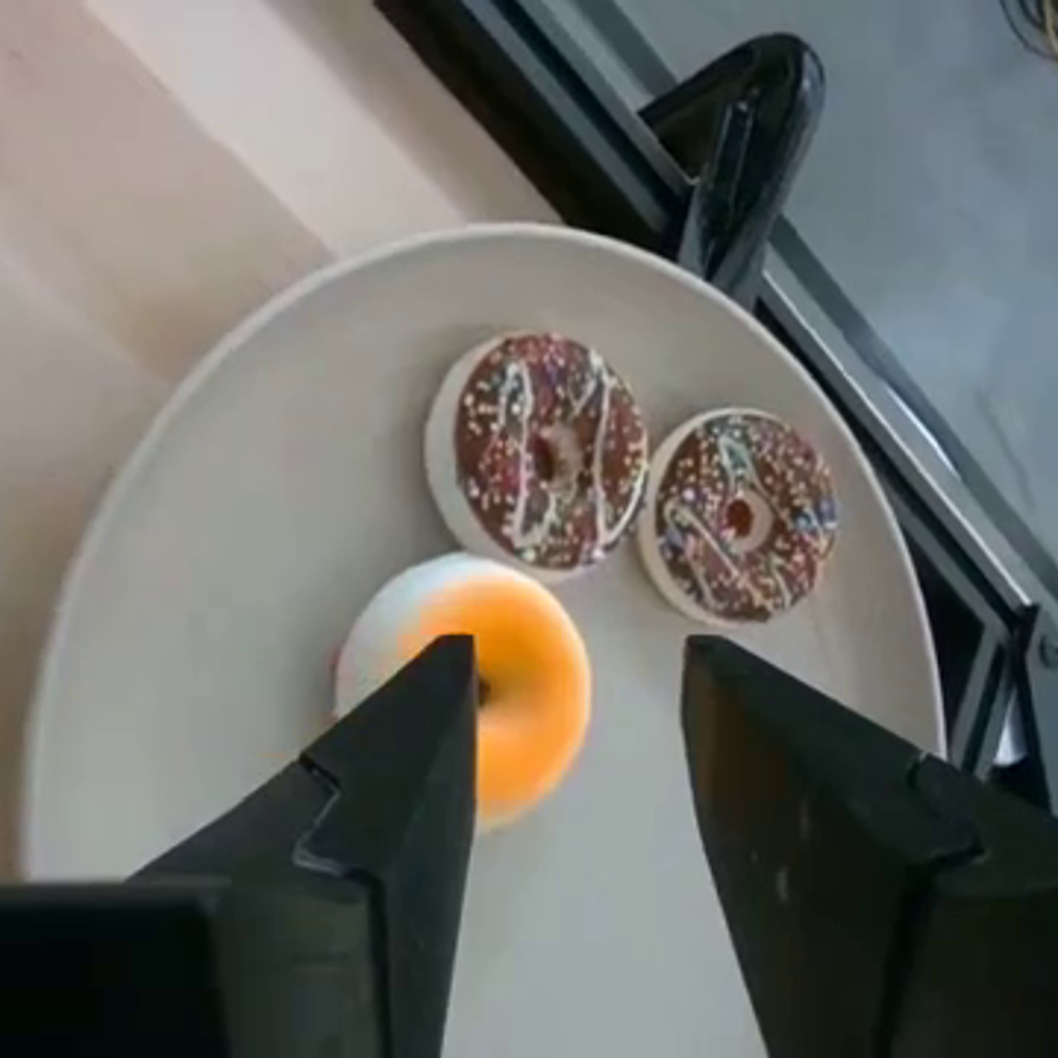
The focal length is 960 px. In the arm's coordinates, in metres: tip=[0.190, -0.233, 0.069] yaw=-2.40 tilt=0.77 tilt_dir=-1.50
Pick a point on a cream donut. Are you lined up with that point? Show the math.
Cream donut: at (536, 445)
Going straight down, the gripper lands at: (343, 702)
Error right in the picture ≈ 0.028 m
Error up in the picture ≈ 0.049 m
Picture right, in the arm's axes = (cos(yaw), sin(yaw)) = (cos(-2.40), sin(-2.40)) = (-0.737, -0.675)
Picture up, in the arm's axes = (-sin(yaw), cos(yaw)) = (0.675, -0.737)
Move = error right × picture right + error up × picture up = 0.028 × (-0.737, -0.675) + 0.049 × (0.675, -0.737) = (0.012, -0.055) m
New position = tip + move = (0.190, -0.233) + (0.012, -0.055) = (0.202, -0.288) m
Length of the move = √(0.012² + (-0.055)²) = 0.056 m
Lined up (within 0.02 m)? 0.056 ≥ 0.02, so no
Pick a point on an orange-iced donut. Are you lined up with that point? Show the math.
Orange-iced donut: at (451, 598)
Going straight down, the gripper lands at: (343, 702)
Error right in the picture ≈ 0.011 m
Error up in the picture ≈ 0.017 m
Picture right, in the arm's axes = (cos(yaw), sin(yaw)) = (cos(-2.40), sin(-2.40)) = (-0.737, -0.675)
Picture up, in the arm's axes = (-sin(yaw), cos(yaw)) = (0.675, -0.737)
Move = error right × picture right + error up × picture up = 0.011 × (-0.737, -0.675) + 0.017 × (0.675, -0.737) = (0.003, -0.020) m
New position = tip + move = (0.190, -0.233) + (0.003, -0.020) = (0.193, -0.253) m
Length of the move = √(0.003² + (-0.020)²) = 0.02022 m
Lined up (within 0.02 m)? 0.02022 ≥ 0.02, so no
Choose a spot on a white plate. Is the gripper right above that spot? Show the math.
White plate: at (268, 512)
Going straight down, the gripper lands at: (343, 702)
Error right in the picture ≈ -0.020 m
Error up in the picture ≈ 0.032 m
Picture right, in the arm's axes = (cos(yaw), sin(yaw)) = (cos(-2.40), sin(-2.40)) = (-0.737, -0.675)
Picture up, in the arm's axes = (-sin(yaw), cos(yaw)) = (0.675, -0.737)
Move = error right × picture right + error up × picture up = -0.020 × (-0.737, -0.675) + 0.032 × (0.675, -0.737) = (0.036, -0.010) m
New position = tip + move = (0.190, -0.233) + (0.036, -0.010) = (0.226, -0.243) m
Length of the move = √(0.036² + (-0.010)²) = 0.037 m
Lined up (within 0.02 m)? 0.037 ≥ 0.02, so no
